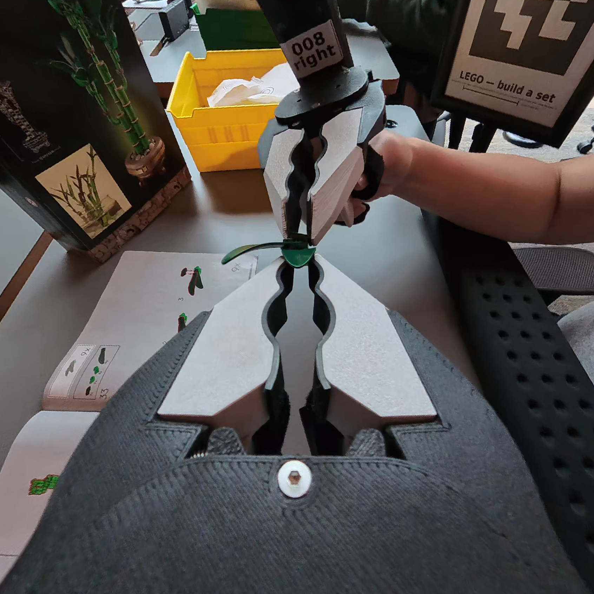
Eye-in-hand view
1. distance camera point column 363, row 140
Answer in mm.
approx. 156 millimetres
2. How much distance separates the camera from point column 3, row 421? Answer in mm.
approx. 268 millimetres
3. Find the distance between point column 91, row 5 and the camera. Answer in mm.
approx. 252 millimetres
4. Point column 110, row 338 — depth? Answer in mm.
approx. 305 millimetres
